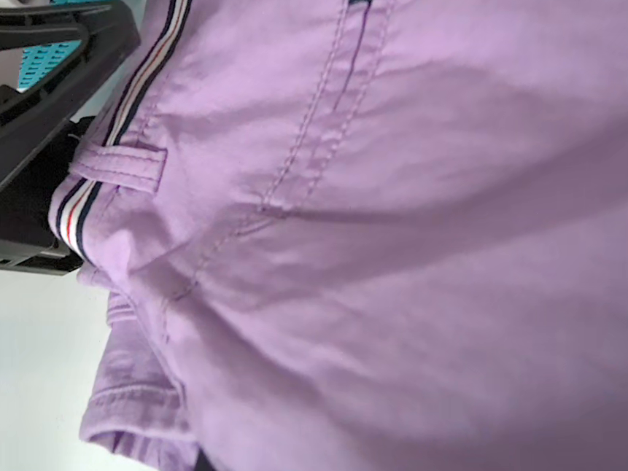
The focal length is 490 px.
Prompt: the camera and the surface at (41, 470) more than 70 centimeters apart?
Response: No.

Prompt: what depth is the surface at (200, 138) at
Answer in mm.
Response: 144 millimeters.

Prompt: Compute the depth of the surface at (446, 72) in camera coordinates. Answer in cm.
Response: 9 centimeters.

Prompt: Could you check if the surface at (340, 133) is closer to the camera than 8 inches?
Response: Yes.

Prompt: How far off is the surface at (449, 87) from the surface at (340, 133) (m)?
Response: 0.02 meters.

